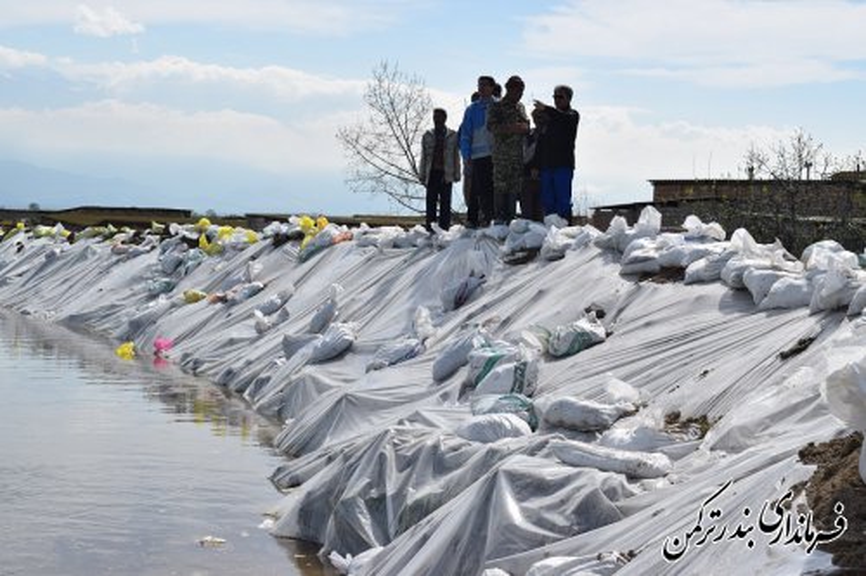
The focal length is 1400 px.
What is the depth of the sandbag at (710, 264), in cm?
936.7
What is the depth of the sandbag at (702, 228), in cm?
1075.8
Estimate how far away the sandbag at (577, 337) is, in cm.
914.1
